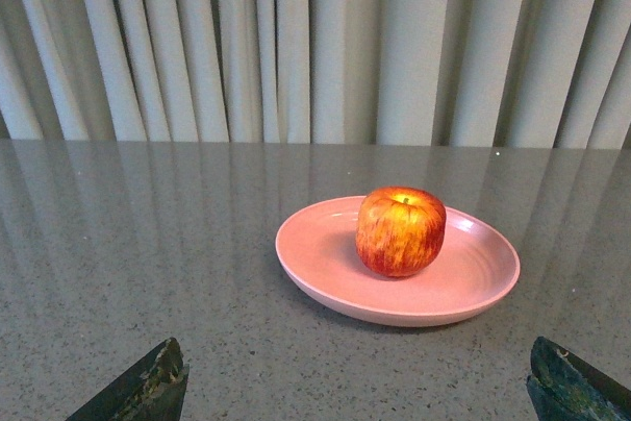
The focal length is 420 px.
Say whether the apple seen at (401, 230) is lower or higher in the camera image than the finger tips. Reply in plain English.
The apple seen at (401, 230) is higher in the camera image.
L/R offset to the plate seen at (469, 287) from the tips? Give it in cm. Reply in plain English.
Looks like 11.4 cm to the right.
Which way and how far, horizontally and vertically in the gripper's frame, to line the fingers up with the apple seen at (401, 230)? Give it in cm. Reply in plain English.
Move the gripper 5.5 cm to the right and 6.4 cm down.
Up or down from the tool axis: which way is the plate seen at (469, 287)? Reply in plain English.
It's down.
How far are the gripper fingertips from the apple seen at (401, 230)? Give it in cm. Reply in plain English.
The gap is 20.7 cm.
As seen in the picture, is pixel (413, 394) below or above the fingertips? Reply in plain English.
Pixel (413, 394) appears below the fingertips in the picture.
